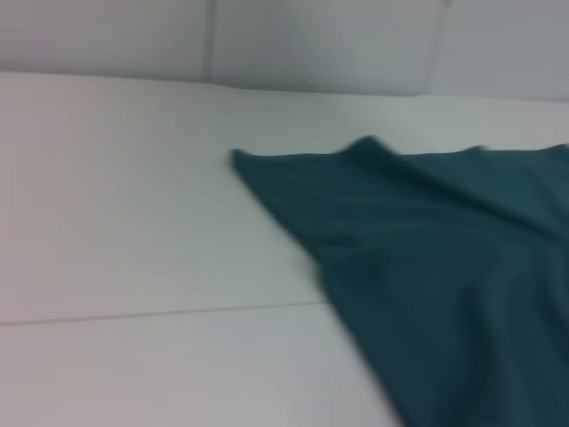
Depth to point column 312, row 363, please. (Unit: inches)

Looks like 12.8 inches.

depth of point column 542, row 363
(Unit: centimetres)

Maybe 35.0 centimetres.

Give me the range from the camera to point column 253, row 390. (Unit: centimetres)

About 30.0 centimetres.

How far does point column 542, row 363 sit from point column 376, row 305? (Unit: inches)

I get 4.3 inches.

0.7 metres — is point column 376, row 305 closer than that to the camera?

yes

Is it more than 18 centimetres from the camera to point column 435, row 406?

yes

